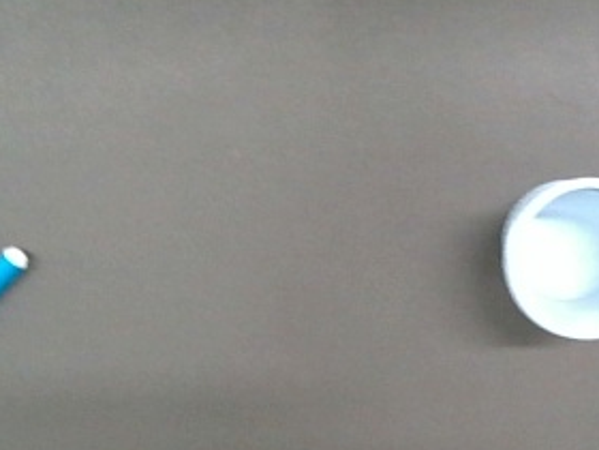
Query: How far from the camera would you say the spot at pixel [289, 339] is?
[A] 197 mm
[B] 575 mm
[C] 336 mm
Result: [B] 575 mm
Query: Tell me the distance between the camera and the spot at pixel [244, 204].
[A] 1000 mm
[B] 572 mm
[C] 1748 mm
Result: [B] 572 mm
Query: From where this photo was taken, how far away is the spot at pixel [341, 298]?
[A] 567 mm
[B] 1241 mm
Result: [A] 567 mm
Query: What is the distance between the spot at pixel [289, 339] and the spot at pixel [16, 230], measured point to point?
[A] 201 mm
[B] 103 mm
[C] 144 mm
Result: [A] 201 mm
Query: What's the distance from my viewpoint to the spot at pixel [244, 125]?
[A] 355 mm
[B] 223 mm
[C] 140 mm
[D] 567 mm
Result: [D] 567 mm
